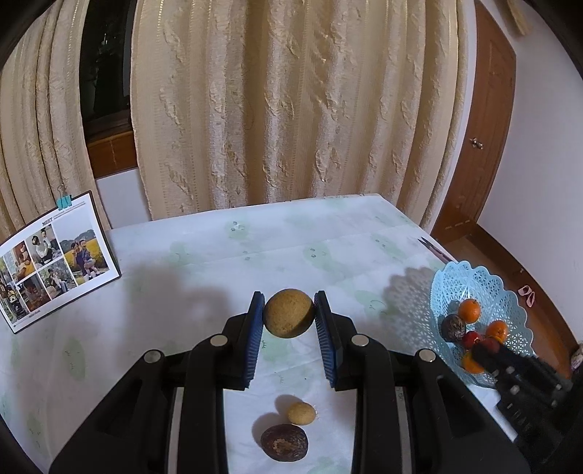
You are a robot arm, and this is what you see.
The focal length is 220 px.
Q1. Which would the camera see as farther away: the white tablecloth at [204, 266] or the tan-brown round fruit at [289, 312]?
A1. the white tablecloth

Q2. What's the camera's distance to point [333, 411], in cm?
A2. 17 cm

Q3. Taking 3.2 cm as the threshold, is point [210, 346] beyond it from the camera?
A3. yes

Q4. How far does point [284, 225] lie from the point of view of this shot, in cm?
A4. 41 cm

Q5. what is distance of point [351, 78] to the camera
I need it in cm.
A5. 56 cm

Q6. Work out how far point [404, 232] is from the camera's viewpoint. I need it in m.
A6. 0.43 m

